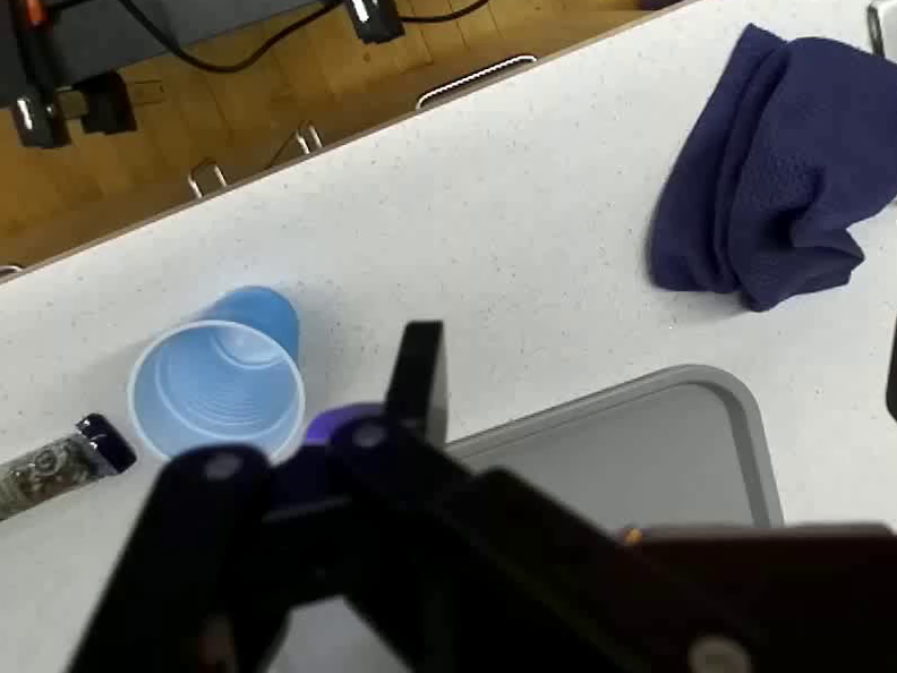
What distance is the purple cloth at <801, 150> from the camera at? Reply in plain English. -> The distance from the camera to the purple cloth at <801, 150> is 49.4 cm.
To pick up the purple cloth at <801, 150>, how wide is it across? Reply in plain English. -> Edge to edge, the purple cloth at <801, 150> spans 12.9 cm.
